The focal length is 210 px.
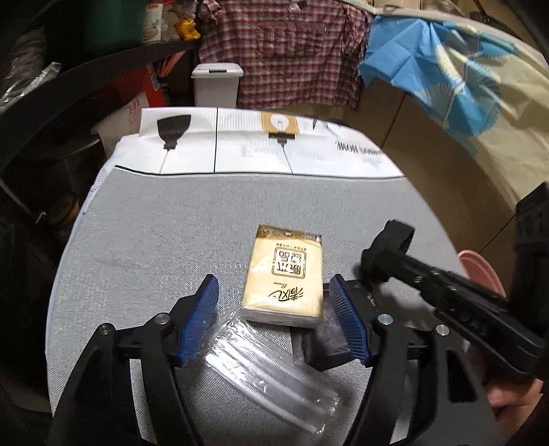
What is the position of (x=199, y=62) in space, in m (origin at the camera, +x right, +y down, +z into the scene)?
(-0.337, -0.718, 0.692)

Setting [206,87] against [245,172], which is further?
[206,87]

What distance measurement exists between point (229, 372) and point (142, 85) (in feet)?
2.130

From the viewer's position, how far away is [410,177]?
0.650 m

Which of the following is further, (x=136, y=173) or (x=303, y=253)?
(x=136, y=173)

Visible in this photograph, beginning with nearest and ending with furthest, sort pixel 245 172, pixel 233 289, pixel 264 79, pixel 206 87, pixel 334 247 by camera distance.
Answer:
pixel 233 289 < pixel 334 247 < pixel 245 172 < pixel 206 87 < pixel 264 79

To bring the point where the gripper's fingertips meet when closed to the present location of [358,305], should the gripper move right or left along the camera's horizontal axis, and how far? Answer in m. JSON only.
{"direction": "right", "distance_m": 0.037}

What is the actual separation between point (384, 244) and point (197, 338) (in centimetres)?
14.0

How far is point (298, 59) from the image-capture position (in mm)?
764

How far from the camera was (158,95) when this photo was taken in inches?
19.72

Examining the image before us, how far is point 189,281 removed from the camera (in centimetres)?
14.7

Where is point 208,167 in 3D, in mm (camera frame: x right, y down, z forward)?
(-79, -67, 239)

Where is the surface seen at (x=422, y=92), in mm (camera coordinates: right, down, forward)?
(480, -428, 460)

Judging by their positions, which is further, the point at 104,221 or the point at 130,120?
the point at 130,120

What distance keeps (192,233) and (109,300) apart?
9.5 centimetres

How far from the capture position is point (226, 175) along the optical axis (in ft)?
0.775

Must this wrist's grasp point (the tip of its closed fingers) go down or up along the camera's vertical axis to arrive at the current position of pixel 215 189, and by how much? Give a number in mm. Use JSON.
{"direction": "up", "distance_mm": 71}

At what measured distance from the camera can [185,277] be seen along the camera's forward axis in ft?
0.489

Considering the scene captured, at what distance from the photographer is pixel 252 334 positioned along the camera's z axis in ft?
0.429

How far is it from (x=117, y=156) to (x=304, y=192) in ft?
0.875

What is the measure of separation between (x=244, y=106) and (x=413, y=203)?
0.898 meters

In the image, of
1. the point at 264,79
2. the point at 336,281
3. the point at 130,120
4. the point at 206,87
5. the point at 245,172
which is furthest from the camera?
the point at 264,79

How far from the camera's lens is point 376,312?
0.077 metres

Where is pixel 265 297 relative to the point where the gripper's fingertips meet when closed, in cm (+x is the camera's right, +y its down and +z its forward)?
(-0.6, 1.2, -0.4)

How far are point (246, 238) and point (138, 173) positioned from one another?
0.157 m

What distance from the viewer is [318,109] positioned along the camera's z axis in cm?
101.2

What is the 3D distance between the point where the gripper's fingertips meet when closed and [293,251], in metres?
0.029
